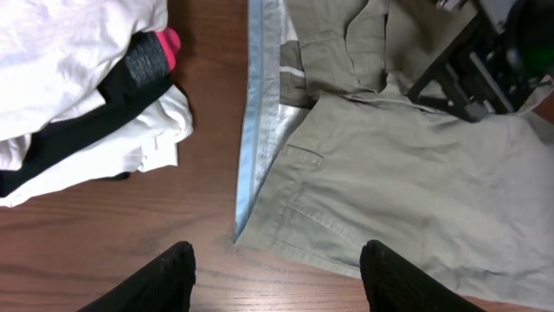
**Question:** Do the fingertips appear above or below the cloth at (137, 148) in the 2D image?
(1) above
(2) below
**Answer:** 2

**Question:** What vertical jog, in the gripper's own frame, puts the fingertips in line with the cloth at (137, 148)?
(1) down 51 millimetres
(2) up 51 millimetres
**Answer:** 1

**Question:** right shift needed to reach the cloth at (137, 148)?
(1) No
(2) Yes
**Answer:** 1

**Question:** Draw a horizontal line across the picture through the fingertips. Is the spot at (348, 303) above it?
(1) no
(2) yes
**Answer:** 1

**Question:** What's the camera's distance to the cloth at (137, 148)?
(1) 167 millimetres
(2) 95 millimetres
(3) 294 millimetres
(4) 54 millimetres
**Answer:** 3

